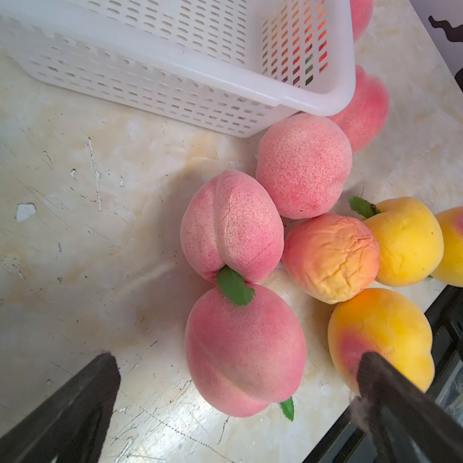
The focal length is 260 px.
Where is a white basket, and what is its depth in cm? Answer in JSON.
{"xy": [223, 65], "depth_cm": 14.1}
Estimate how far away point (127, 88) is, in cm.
18.7
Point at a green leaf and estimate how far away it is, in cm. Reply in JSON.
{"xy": [230, 283], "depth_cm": 15.6}
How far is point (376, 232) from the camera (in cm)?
22.6
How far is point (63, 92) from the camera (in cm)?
20.9
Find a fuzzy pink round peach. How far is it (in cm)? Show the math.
Position in the image: (305, 159)
Edges: (278, 122), (332, 205)
Size in the image = √((332 - 278)² + (205 - 122)²) = 99 px
Actual size ≈ 7.5 cm
Depth = focal length · actual size / size in the image = 260 · 7.5 / 99 = 19.7 cm
